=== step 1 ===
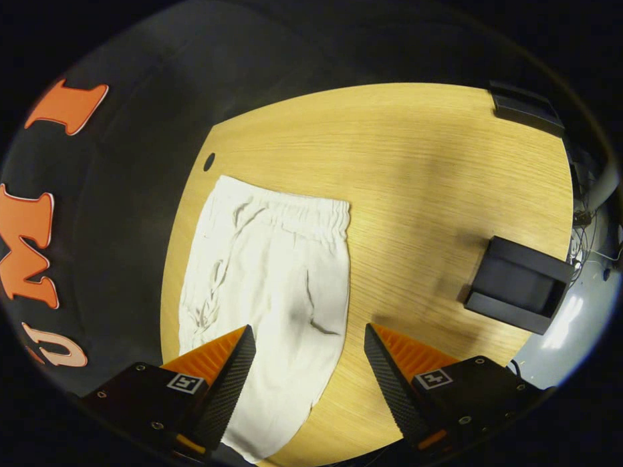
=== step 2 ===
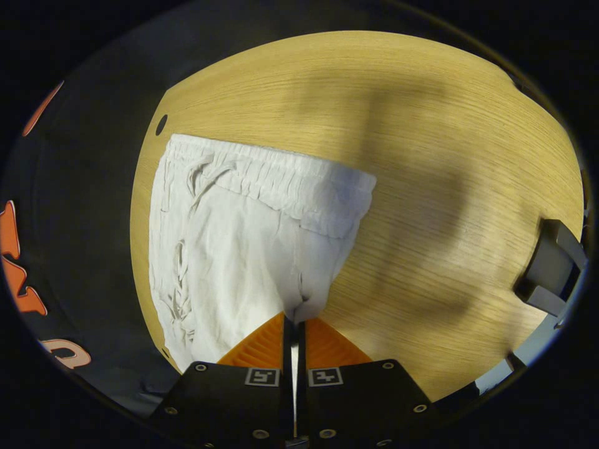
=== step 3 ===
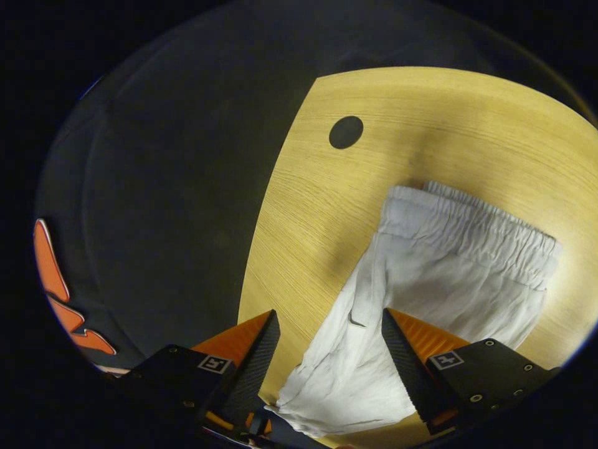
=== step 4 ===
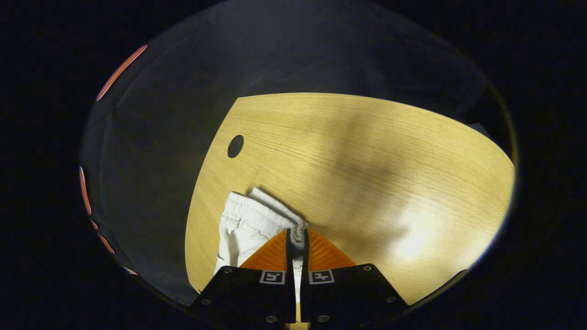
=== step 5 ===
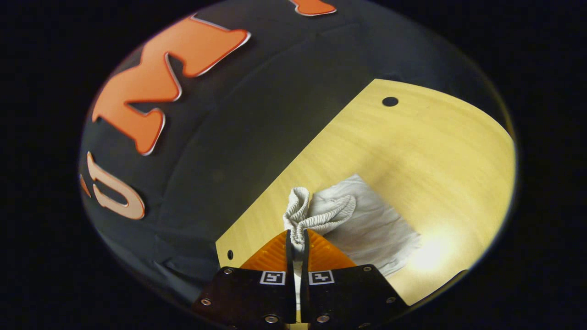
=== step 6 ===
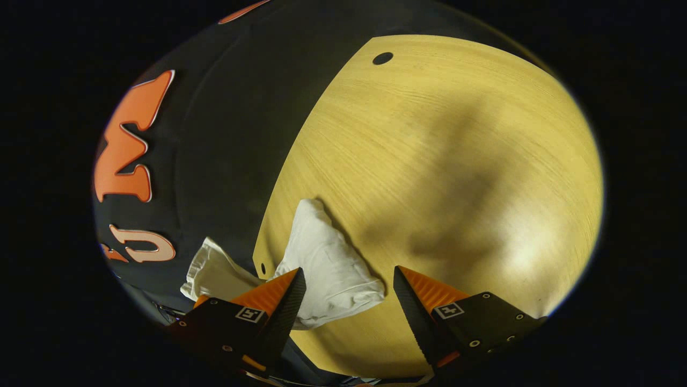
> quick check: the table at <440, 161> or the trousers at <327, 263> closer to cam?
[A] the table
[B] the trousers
[A] the table
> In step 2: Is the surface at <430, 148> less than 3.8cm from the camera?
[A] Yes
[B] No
[B] No
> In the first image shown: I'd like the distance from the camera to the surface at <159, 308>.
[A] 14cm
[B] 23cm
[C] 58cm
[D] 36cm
[C] 58cm
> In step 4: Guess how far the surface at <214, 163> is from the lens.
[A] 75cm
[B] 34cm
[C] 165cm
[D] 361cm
[B] 34cm
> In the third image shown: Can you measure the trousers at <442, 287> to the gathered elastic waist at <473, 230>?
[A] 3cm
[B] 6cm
[B] 6cm
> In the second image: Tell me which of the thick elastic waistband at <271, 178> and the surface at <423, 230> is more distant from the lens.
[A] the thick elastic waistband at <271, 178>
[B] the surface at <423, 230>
[A] the thick elastic waistband at <271, 178>
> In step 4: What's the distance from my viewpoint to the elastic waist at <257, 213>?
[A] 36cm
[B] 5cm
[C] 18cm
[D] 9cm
[C] 18cm
